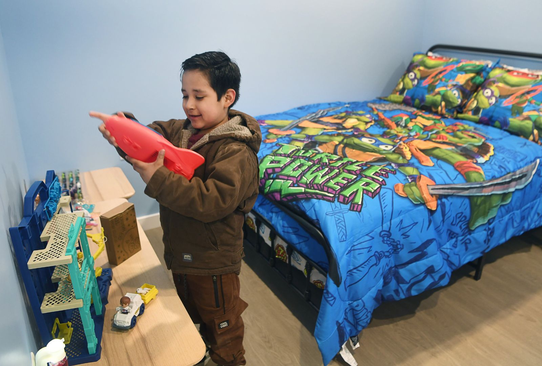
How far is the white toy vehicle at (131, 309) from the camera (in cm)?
95.8
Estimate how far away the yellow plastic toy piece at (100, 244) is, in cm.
116.3
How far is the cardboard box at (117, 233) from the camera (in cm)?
119.6
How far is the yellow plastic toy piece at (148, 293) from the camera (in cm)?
104.8
